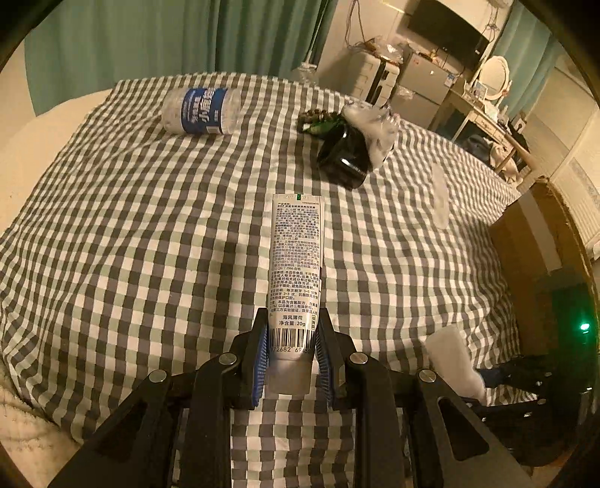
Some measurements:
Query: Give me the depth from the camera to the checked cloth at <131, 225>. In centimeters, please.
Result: 17.0 centimeters
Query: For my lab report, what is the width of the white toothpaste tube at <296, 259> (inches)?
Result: 1.0 inches
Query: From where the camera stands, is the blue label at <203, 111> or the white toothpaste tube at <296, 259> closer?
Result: the white toothpaste tube
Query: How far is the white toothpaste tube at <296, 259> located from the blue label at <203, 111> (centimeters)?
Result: 20.7 centimeters
